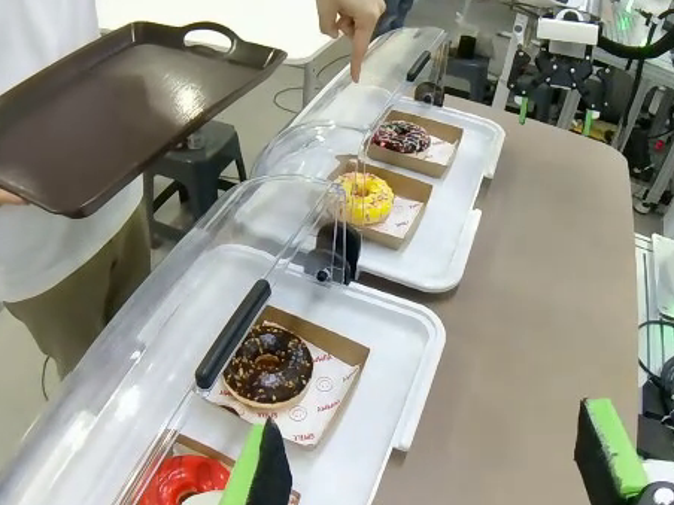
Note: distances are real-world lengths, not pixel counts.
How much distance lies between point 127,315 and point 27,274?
209 mm

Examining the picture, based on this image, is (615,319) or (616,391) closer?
(616,391)

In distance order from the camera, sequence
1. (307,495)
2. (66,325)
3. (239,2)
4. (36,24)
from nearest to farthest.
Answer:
(307,495), (36,24), (66,325), (239,2)

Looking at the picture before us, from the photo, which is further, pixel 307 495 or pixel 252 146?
pixel 252 146

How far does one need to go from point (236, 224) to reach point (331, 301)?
0.160 metres

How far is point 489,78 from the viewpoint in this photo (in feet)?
7.492

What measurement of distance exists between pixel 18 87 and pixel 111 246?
30.4 cm

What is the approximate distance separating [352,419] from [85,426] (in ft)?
0.837

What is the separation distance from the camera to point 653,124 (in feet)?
6.402

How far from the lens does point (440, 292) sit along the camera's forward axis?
2.021 feet

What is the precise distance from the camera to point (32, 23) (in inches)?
19.28

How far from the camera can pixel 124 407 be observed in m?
0.473

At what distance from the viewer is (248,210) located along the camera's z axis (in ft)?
2.185

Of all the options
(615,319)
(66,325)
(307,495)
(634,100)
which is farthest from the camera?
(634,100)

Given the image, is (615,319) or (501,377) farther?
(615,319)

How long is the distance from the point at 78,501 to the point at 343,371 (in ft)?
0.932

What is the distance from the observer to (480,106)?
97.3 centimetres

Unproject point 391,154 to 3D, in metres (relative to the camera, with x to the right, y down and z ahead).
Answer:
(0.080, -0.149, 0.800)

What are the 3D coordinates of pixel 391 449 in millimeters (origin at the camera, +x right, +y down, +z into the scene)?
(48, 180, 469)

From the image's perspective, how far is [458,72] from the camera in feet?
7.254

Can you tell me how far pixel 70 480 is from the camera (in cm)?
41.4

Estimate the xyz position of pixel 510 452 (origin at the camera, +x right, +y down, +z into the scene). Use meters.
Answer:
(0.165, 0.193, 0.474)

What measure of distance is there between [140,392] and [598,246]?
62.3 centimetres
